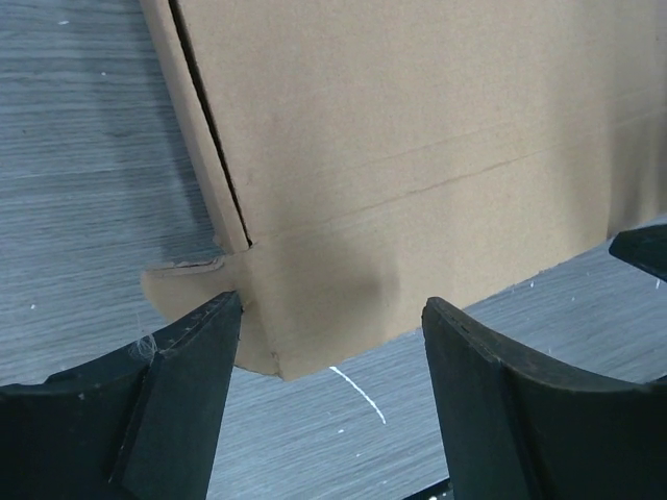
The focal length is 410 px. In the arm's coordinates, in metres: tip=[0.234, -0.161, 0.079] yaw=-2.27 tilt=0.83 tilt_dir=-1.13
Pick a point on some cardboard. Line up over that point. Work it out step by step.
Cardboard: pixel (397, 153)
Spot straight below the gripper: (322, 295)
Offset right in the picture ≈ 0.031 m
Offset up in the picture ≈ 0.053 m
Picture right, in the arm's axes = (cos(yaw), sin(yaw)) = (cos(-2.27), sin(-2.27)) = (-0.644, -0.765)
Picture up, in the arm's axes = (-sin(yaw), cos(yaw)) = (0.765, -0.644)
Move = offset right × picture right + offset up × picture up = 0.031 × (-0.644, -0.765) + 0.053 × (0.765, -0.644) = (0.021, -0.058) m
Goal = tip + move = (0.234, -0.161) + (0.021, -0.058) = (0.255, -0.219) m
Distance to move = √(0.021² + (-0.058)²) = 0.062 m
Lined up already (within 0.02 m)? 0.062 ≥ 0.02, so no
